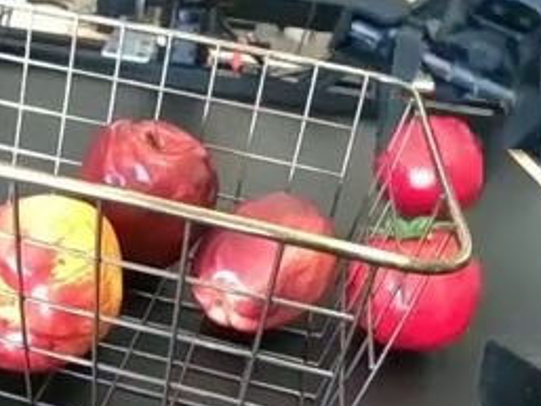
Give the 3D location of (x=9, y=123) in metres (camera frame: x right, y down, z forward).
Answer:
(-0.218, -0.067, 0.549)

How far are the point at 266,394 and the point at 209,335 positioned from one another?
5.0 cm

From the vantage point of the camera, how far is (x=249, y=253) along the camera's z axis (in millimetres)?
331

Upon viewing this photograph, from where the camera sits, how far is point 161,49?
0.751 metres

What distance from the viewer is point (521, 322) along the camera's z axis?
433 millimetres

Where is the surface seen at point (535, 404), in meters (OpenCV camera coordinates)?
(0.036, 0.028, 0.098)

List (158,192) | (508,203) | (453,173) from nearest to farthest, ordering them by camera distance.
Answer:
(158,192), (453,173), (508,203)

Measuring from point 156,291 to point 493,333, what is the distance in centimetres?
19.9

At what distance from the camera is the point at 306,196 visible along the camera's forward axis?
0.537m

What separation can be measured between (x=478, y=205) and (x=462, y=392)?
0.861 ft

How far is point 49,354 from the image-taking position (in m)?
0.276

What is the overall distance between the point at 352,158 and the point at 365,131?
0.297ft

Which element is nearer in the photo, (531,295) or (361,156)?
(531,295)

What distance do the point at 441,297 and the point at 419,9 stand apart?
0.232 metres

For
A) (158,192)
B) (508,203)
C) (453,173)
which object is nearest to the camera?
(158,192)

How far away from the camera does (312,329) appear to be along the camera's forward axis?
15.10 inches

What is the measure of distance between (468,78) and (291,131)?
0.682ft

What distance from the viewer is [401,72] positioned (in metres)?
0.464

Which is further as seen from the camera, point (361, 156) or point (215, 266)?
point (361, 156)

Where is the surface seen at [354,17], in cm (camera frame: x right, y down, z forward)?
(5.5, -12.7, 49.2)

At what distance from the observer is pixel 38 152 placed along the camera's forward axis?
0.507 meters

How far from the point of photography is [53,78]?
665mm

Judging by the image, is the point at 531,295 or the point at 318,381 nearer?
the point at 318,381
